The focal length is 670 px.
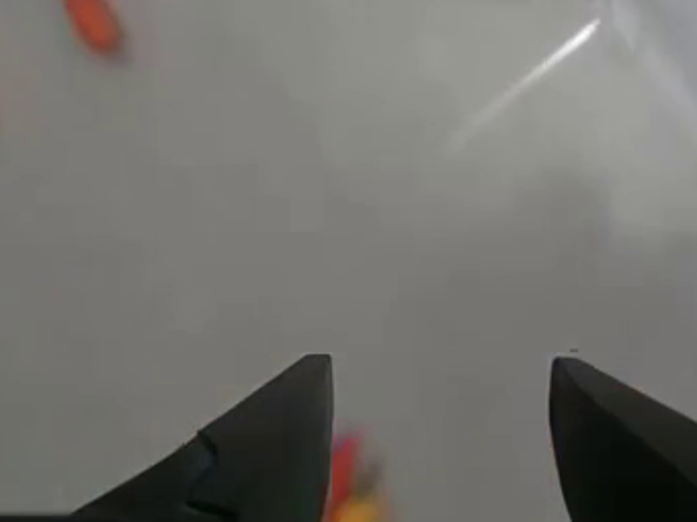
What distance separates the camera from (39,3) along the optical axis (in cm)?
28.3

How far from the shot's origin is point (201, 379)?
0.903ft

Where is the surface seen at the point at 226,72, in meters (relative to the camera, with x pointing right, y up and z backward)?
(-0.046, 0.072, -0.260)

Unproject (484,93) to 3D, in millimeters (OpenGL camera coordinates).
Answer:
(48, 59, -232)

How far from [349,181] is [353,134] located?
17 mm

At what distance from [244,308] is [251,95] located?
83 millimetres

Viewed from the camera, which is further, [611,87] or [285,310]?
[285,310]

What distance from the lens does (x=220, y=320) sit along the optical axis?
270 mm

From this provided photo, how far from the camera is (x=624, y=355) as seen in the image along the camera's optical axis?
0.226 metres

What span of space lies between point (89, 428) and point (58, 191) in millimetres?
103

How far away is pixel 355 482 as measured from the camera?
259 mm

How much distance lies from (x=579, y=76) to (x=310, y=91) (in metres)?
0.096

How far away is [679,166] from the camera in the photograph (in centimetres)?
21.5

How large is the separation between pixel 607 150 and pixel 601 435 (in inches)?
6.30

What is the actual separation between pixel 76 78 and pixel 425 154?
0.490 feet

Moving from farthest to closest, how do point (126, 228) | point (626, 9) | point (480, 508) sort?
point (126, 228), point (480, 508), point (626, 9)

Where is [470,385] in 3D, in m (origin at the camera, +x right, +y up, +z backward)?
(0.045, -0.046, -0.243)

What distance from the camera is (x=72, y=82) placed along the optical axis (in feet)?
0.923

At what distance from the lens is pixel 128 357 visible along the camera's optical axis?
28.5 centimetres

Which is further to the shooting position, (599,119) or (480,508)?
(480,508)

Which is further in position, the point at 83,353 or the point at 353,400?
the point at 83,353

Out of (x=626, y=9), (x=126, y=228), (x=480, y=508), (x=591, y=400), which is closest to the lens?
(x=591, y=400)

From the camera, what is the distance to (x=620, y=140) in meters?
0.220
